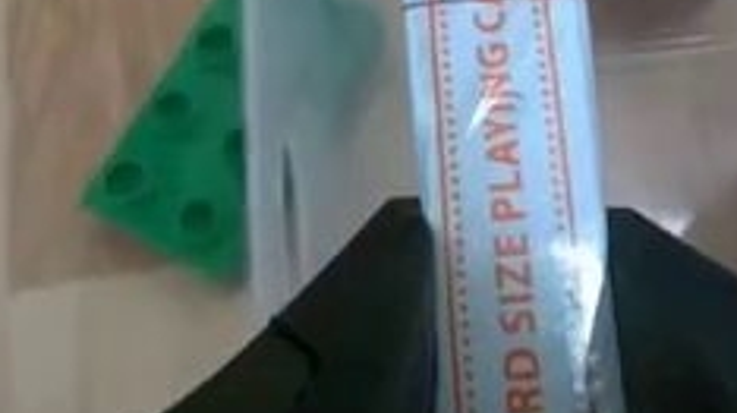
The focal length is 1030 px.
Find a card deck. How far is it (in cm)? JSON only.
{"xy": [492, 193], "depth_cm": 9.5}
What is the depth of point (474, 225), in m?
0.094
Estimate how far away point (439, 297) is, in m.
0.092
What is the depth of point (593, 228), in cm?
9.4
